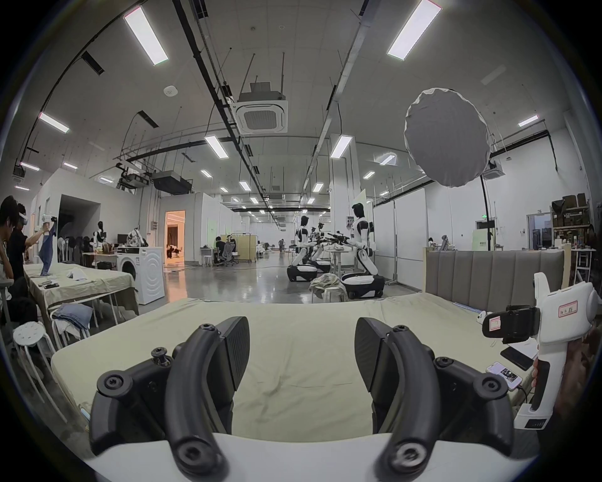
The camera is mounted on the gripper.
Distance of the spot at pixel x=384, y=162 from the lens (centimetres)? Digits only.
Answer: 685.3
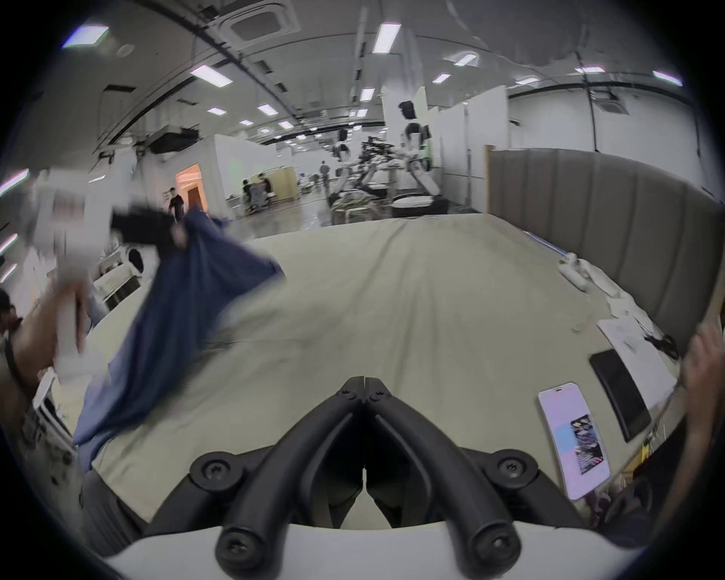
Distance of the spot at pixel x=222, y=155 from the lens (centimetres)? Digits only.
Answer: 482.5
